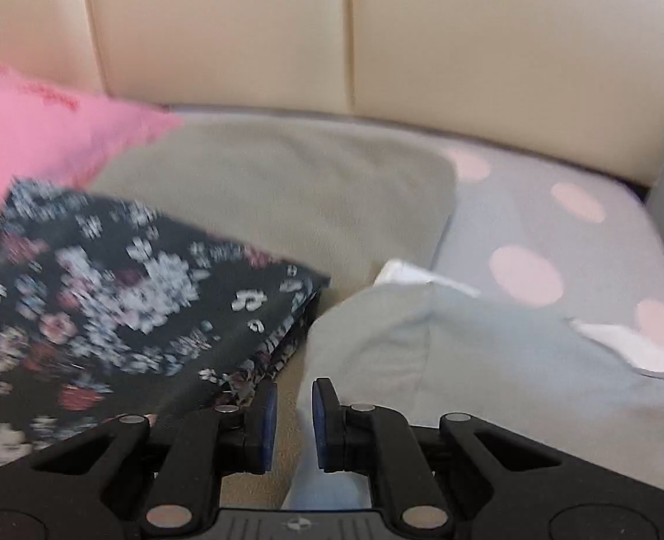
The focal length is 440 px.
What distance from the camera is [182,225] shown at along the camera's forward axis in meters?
0.26

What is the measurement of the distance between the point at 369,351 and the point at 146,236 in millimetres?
160

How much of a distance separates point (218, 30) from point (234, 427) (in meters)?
0.60

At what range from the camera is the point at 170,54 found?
1.927 feet

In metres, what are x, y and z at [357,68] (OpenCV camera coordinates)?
(0.037, -0.269, 0.537)

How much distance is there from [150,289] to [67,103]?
0.40m

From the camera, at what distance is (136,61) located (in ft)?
1.99

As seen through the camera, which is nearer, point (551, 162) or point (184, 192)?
point (184, 192)

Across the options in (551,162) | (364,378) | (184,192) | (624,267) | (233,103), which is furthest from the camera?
(233,103)

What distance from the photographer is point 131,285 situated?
0.22 metres

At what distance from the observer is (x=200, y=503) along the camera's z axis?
6.0 cm

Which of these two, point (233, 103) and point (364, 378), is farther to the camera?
point (233, 103)

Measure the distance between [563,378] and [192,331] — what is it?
0.586 ft

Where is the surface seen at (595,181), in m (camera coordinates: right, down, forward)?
(0.347, -0.118, 0.488)

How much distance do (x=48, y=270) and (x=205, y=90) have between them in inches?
19.10

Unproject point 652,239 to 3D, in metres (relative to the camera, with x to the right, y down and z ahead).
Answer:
(0.380, -0.039, 0.411)

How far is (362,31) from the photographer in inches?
19.71

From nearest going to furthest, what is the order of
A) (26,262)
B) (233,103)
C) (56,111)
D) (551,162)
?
1. (26,262)
2. (56,111)
3. (551,162)
4. (233,103)

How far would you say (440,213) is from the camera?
363 mm

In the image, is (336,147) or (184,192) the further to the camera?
(336,147)

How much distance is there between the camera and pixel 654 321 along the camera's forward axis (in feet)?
1.03

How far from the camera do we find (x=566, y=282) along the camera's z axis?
34.3 cm

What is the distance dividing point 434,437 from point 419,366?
0.08m
